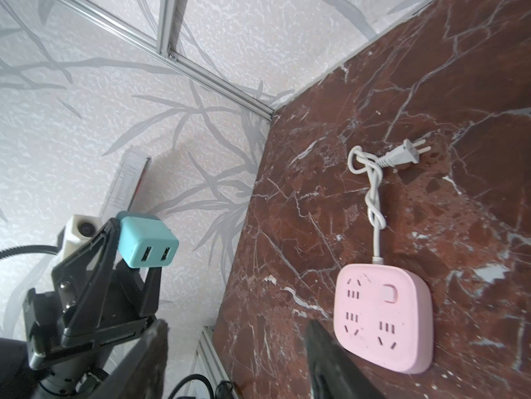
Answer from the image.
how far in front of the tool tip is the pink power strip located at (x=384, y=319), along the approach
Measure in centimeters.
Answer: 10.0 cm.
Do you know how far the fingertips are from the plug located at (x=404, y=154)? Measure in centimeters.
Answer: 30.9 cm.
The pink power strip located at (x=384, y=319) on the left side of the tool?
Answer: No.
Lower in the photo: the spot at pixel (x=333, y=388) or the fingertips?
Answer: The spot at pixel (x=333, y=388).
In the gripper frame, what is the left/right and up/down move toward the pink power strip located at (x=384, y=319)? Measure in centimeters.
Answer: Right: 16.6 cm; down: 12.9 cm.
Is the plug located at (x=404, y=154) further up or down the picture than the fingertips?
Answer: Up.
